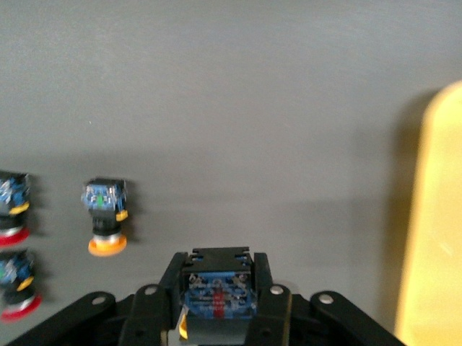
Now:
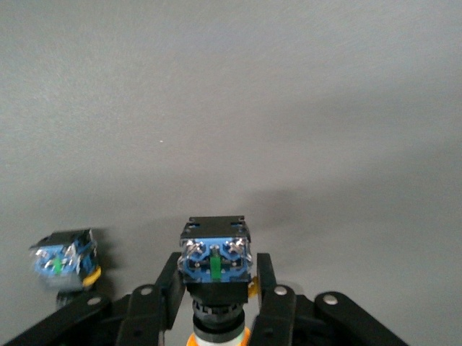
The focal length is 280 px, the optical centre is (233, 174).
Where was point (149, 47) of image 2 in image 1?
[90, 52]
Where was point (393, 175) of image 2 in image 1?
[256, 185]
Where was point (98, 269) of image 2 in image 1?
[26, 204]
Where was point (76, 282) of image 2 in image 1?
[4, 209]
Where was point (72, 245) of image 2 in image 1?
[7, 182]
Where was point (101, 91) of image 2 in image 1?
[50, 74]
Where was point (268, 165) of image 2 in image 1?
[165, 156]
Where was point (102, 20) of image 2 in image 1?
[59, 24]
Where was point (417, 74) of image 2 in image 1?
[281, 116]
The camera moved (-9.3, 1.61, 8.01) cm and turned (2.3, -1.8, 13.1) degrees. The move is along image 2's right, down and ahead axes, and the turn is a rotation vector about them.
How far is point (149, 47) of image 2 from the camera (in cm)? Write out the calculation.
In image 1: (90, 52)
Lens distortion: small
Corrected for the turn = (90, 52) rotated by (-2.3, 1.8, -13.1) degrees = (81, 100)
Disparity in x = 81 − 149 = -68 px
Pixels from centre = 81 − 233 = -152 px
Depth = (focal length × move right − pixels from centre × move ahead) ÷ disparity = (280 × (-9.3) − (-152) × 8.01) ÷ (-68) = (-2604 − (-1217.52)) ÷ (-68) = -1386.48 ÷ (-68) = 20.4 cm
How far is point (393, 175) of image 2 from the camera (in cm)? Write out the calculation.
In image 1: (256, 185)
Lens distortion: small
Corrected for the turn = (256, 185) rotated by (-2.3, 1.8, -13.1) degrees = (268, 190)
Disparity in x = 268 − 393 = -125 px
Pixels from centre = 268 − 233 = 35 px
Depth = (focal length × move right − pixels from centre × move ahead) ÷ disparity = (280 × (-9.3) − 35 × 8.01) ÷ (-125) = (-2604 − 280.35) ÷ (-125) = -2884.35 ÷ (-125) = 23.1 cm
